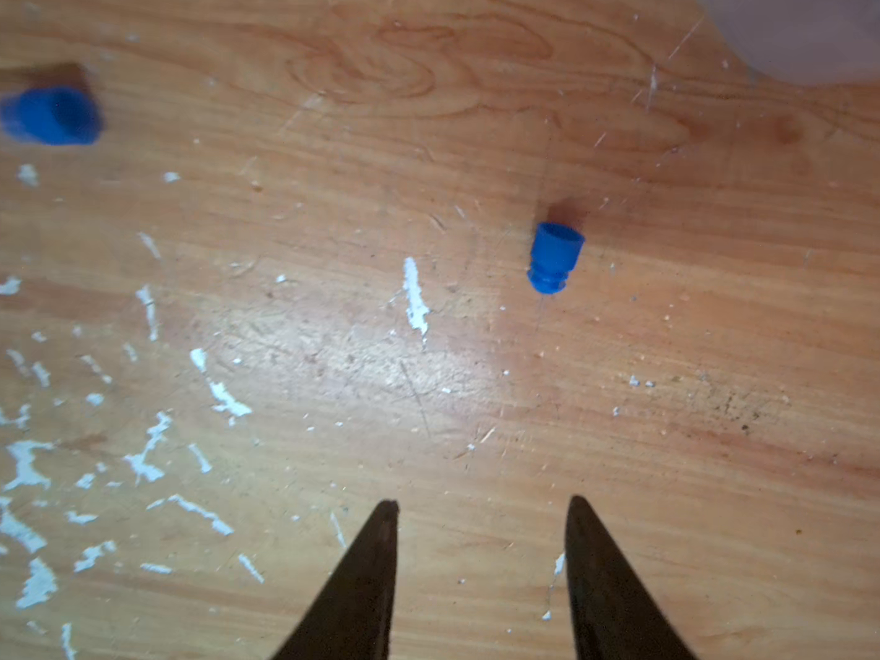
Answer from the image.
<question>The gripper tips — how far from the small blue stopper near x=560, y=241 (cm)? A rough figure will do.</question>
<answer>8 centimetres.</answer>
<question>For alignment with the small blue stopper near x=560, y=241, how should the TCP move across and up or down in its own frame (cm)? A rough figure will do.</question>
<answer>Right: 2 centimetres and up: 4 centimetres.</answer>
